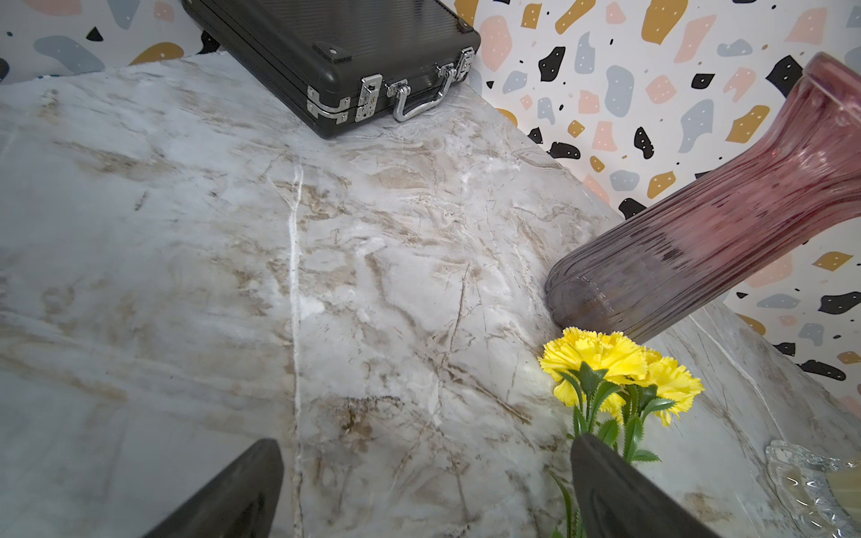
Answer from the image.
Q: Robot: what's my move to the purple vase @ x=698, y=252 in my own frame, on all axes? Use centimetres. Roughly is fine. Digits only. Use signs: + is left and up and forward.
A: (-19, 1, 14)
